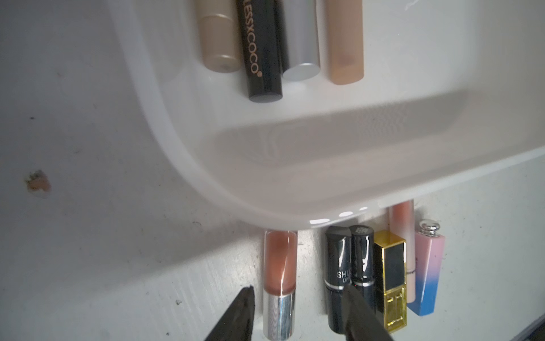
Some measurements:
Compared with the peach lipstick at (280, 265), is pixel (475, 217) farther from the camera? Return a boolean.
Answer: true
How far does the camera sit from the counter at (88, 235)?
Answer: 4.3 in
Tell me the distance from the viewpoint to pixel (349, 298).
Answer: 3.2 in
Which one is farther, camera-wise: pixel (396, 24) or pixel (273, 63)?
Answer: pixel (396, 24)
